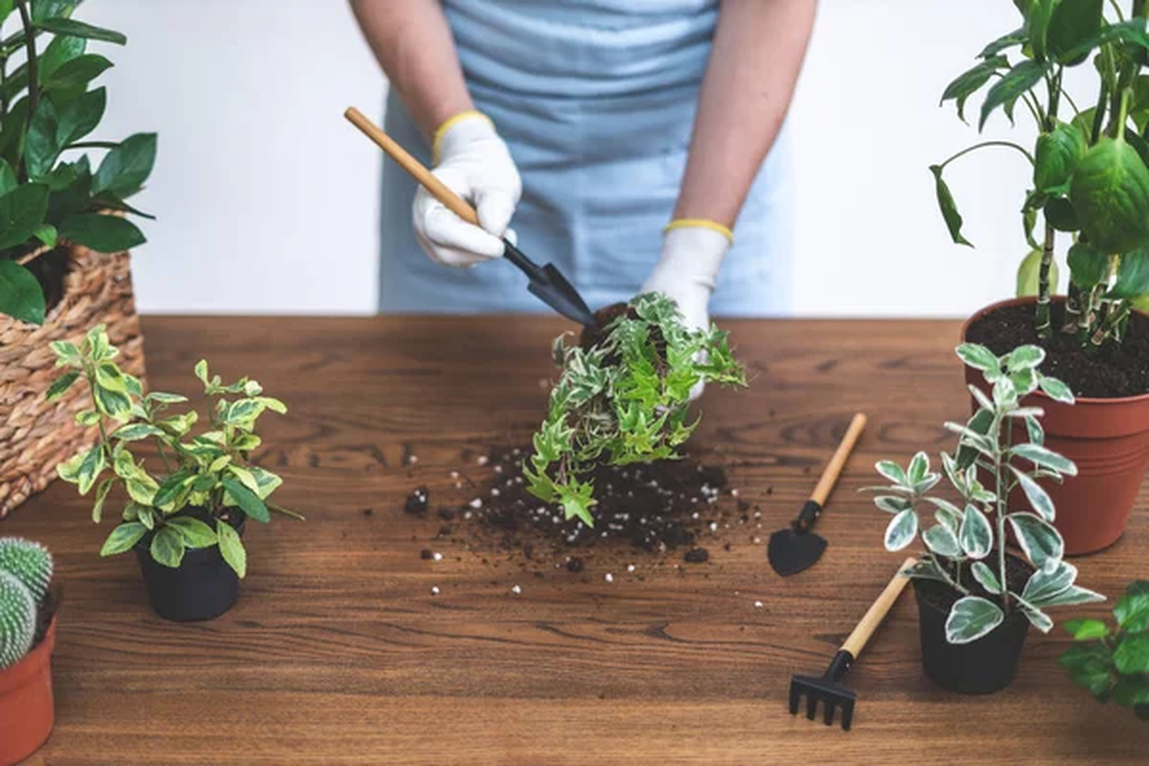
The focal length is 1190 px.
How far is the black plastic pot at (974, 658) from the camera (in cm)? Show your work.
Opposite edges: (919, 631), (1028, 631)
Physical span ≈ 9.2 cm
Span in the image = 1028 − 919 = 109 px
Depth = focal length × physical span ÷ span in the image = 1190 × 9.2 ÷ 109 = 100.4 cm
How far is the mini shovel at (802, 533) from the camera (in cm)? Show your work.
Opposite edges: (867, 419), (768, 561)
Physical span ≈ 17.7 cm
Span in the image = √((867 − 768)² + (561 − 419)²) = 173 px
Depth = focal length × physical span ÷ span in the image = 1190 × 17.7 ÷ 173 = 121.8 cm
